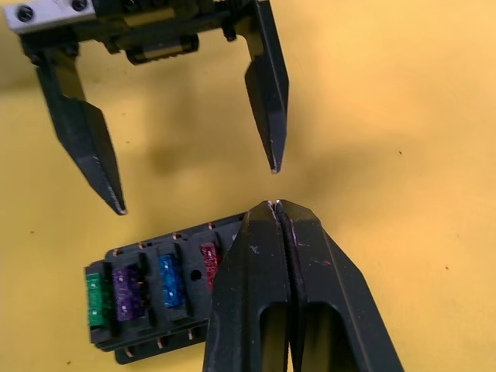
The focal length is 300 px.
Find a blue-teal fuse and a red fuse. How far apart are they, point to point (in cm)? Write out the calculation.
Blue-teal fuse: pixel (173, 286), depth ≈ 12.5 cm
Red fuse: pixel (209, 249), depth ≈ 13.3 cm
Offset in the image plane ≈ 2.0 cm
Depth offset = 13.3 - 12.5 = 0.8 cm
Straight-line distance = sqrt(offset in the image plane^2 + depth offset^2) = sqrt(2.0^2 + 0.8^2) = 2.2 cm
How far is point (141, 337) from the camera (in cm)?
12.3
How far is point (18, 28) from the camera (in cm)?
11.1
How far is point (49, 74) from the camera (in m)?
0.121
